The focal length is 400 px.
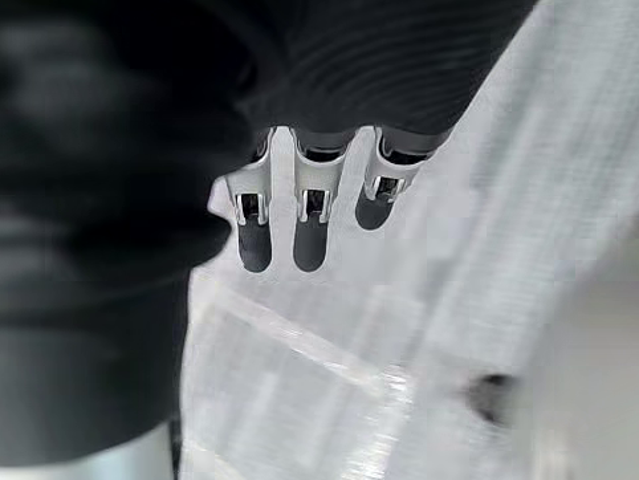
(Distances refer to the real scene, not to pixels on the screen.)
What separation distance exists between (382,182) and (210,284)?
23.70 inches

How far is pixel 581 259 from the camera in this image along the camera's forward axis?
51.1cm

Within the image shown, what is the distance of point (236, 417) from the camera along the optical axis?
2.112 ft

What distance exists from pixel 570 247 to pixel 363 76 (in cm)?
53.2

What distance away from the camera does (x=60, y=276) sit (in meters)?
0.043

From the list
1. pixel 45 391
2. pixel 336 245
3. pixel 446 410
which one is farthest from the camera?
pixel 336 245

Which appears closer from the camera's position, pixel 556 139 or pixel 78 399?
pixel 78 399

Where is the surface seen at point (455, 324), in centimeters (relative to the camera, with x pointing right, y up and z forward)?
(18.2, -11.5, 54.8)

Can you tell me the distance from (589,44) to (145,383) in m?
0.696

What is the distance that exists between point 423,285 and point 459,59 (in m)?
0.520

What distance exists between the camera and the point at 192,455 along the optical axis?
66.1 cm

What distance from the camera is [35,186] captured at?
0.141 feet

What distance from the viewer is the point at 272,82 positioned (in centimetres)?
7.3

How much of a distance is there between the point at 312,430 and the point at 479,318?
0.963 feet

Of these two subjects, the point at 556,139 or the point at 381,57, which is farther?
the point at 556,139

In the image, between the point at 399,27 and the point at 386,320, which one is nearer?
the point at 399,27

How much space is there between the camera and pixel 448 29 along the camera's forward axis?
0.237ft

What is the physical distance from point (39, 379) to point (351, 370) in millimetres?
581

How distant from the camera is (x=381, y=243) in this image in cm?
61.7

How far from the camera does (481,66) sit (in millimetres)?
89

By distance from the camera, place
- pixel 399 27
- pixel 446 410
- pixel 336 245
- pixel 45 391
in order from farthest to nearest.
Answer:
pixel 336 245
pixel 446 410
pixel 399 27
pixel 45 391

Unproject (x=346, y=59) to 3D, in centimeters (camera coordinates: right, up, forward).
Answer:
(0.5, 3.2, 7.6)

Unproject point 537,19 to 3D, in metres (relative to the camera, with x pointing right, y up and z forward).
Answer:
(0.301, 0.304, 0.608)
